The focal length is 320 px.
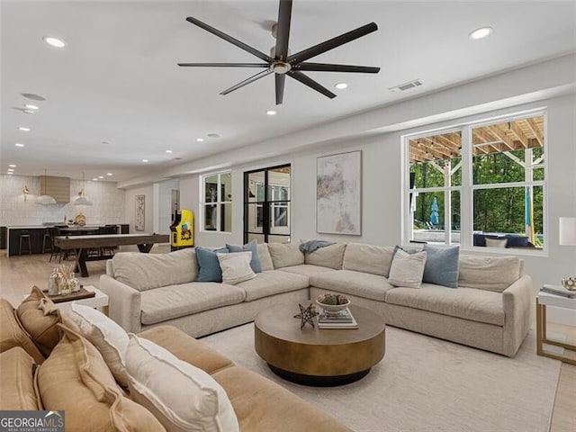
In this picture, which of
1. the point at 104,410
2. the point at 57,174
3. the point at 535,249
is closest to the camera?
the point at 104,410

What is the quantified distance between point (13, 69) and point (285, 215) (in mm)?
4842

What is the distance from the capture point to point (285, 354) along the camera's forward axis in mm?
2279

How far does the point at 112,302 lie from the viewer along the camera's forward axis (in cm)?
303

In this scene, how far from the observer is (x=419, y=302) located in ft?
10.7

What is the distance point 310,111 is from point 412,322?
330 centimetres

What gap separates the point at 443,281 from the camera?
354 cm

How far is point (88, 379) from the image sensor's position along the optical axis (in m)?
0.85

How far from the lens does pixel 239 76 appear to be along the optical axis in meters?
3.70

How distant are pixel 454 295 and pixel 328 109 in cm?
312

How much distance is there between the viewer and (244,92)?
418 cm

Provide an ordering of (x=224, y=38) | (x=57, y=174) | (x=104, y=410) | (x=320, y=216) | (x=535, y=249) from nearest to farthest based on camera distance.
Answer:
(x=104, y=410) < (x=224, y=38) < (x=535, y=249) < (x=320, y=216) < (x=57, y=174)

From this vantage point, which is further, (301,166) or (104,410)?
(301,166)

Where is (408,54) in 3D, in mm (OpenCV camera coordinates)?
(1190, -1600, 3180)

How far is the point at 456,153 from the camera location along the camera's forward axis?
4617 millimetres

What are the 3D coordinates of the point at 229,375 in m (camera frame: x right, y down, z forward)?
(-0.28, 0.77, 1.55)

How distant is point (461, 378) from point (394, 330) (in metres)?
1.00

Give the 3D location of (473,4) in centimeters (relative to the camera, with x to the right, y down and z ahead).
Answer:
(140, -160, 243)

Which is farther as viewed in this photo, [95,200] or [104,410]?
[95,200]

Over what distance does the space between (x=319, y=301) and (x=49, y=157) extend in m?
8.77

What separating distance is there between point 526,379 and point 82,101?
5.75m

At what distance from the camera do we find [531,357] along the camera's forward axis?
9.05 feet

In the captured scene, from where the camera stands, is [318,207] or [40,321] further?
[318,207]
